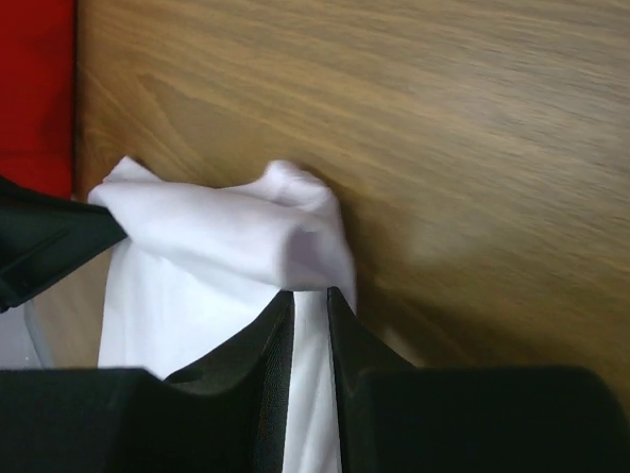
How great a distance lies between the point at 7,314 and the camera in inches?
28.80

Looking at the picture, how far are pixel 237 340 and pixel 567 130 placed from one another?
9.4 centimetres

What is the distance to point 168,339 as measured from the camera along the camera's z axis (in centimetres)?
24.5

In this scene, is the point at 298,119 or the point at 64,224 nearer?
the point at 298,119

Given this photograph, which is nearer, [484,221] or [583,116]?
[583,116]

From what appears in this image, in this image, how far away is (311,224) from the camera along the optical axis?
0.477ft

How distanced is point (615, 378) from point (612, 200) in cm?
4.4

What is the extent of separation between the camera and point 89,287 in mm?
427

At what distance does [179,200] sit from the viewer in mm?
195

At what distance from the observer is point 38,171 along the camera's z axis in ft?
1.269

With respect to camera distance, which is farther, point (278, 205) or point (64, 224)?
point (64, 224)

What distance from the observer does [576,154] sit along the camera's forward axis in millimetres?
100

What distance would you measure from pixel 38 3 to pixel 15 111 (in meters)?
0.087

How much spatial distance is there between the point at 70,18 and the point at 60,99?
6.8 centimetres

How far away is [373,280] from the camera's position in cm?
15.1

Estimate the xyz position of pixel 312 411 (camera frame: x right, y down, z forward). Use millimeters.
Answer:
(-1, 68, 160)

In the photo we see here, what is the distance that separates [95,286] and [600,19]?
0.435m

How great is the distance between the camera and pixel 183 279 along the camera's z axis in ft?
0.757

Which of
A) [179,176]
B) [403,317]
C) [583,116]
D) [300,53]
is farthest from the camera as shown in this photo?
[179,176]

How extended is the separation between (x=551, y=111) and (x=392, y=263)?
6.7 centimetres

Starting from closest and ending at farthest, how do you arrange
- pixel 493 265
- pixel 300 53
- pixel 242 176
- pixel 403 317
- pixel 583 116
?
pixel 583 116 → pixel 493 265 → pixel 403 317 → pixel 300 53 → pixel 242 176

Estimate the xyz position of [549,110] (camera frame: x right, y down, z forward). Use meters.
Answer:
(0.059, -0.032, 0.103)

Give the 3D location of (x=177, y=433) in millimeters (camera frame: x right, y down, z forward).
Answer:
(-15, 21, 44)
